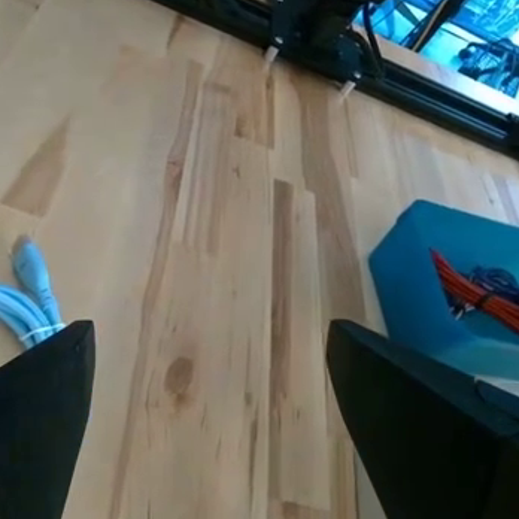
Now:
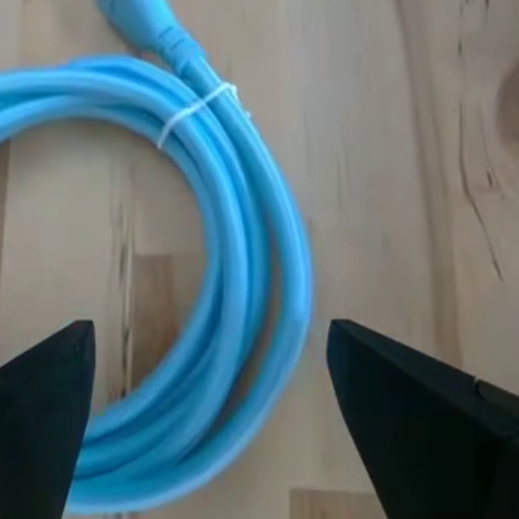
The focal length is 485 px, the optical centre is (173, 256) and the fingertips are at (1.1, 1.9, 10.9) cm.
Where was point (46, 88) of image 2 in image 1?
out of view
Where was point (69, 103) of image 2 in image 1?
out of view
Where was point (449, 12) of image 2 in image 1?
[159, 327]
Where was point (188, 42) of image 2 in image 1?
[52, 299]
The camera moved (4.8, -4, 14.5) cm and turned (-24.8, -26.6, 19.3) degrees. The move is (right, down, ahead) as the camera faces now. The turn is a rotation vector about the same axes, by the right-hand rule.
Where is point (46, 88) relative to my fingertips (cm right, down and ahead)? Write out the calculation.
Same point in image 1: out of view, so can't triangulate
Depth ~ 13.7 cm
Right of the camera = (x - centre x) * depth / focal length = (46 - 173) * 13.7 / 485 = -3.6 cm
Down from the camera = (y - centre y) * depth / focal length = (88 - 256) * 13.7 / 485 = -4.7 cm
Offset = (right, down, depth) - fingertips = (-3.6, -4.7, 13.7) - (1.1, 1.9, 10.9) = (-4.7, -6.6, 2.8) cm
Would the fingertips close on that exact spot? no
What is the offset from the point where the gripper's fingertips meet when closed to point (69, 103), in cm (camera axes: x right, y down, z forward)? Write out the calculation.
Same point in image 1: out of view, so can't triangulate
Depth ~ 13.9 cm
Right of the camera = (x - centre x) * depth / focal length = (69 - 173) * 13.9 / 485 = -3.0 cm
Down from the camera = (y - centre y) * depth / focal length = (103 - 256) * 13.9 / 485 = -4.4 cm
Offset = (right, down, depth) - fingertips = (-3.0, -4.4, 13.9) - (1.1, 1.9, 10.9) = (-4.1, -6.3, 3.0) cm
Would the fingertips close on that exact spot? no
